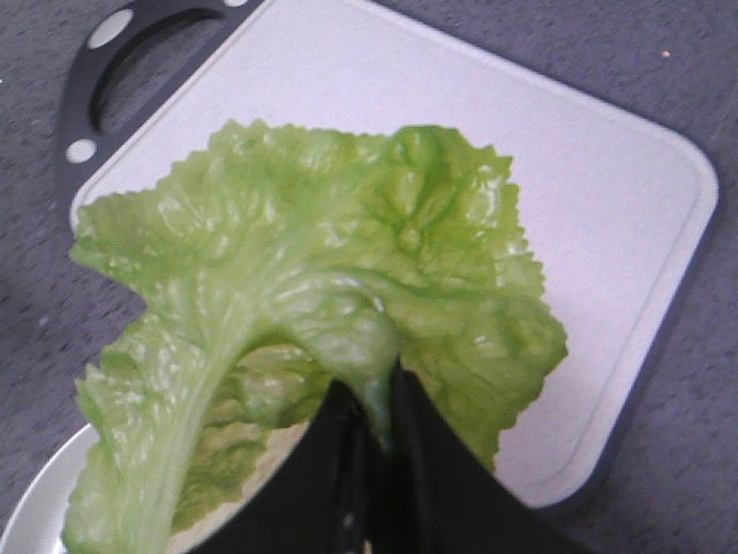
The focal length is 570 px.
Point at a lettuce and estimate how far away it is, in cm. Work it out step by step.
Location: (295, 259)
Endpoints: (99, 362), (528, 251)
Size in pixels = sqrt((528 - 99)^2 + (362 - 251)^2) = 443 px
Real size: about 10.6 cm
Distance = focal length * real size / size in pixels = 570 * 10.6 / 443 = 13.6 cm
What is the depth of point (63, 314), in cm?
29.6
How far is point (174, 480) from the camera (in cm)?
12.1
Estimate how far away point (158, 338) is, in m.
0.128
